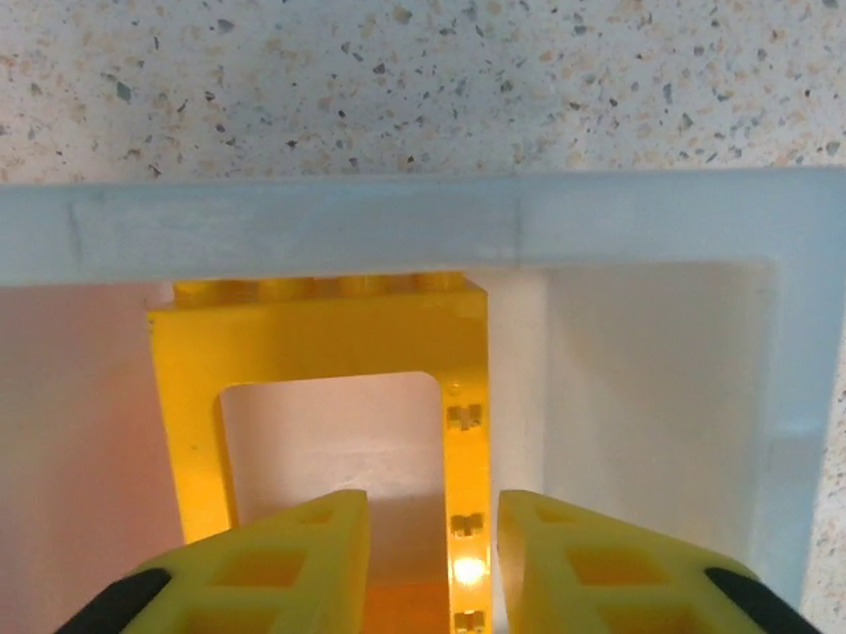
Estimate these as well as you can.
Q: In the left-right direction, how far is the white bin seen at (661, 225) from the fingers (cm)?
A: 2.4 right
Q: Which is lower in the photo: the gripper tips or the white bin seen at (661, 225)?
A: the gripper tips
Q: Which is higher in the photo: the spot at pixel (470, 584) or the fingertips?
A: the fingertips
